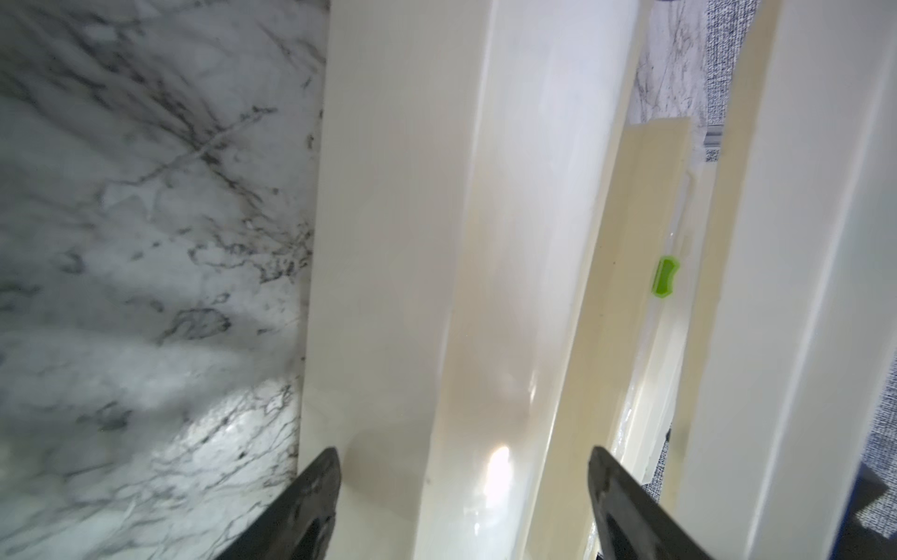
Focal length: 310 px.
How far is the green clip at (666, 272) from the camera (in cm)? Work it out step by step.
Physical size ≈ 2.1 cm
Endpoints: (659, 297), (671, 256)
Apparent size = √((671 - 659)² + (297 - 256)²) = 43 px
Distance = focal length × physical size / apparent size = 310 × 2.1 / 43 = 15.1 cm
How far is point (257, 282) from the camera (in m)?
0.09
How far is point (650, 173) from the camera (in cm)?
15.2
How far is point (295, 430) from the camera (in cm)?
11.5
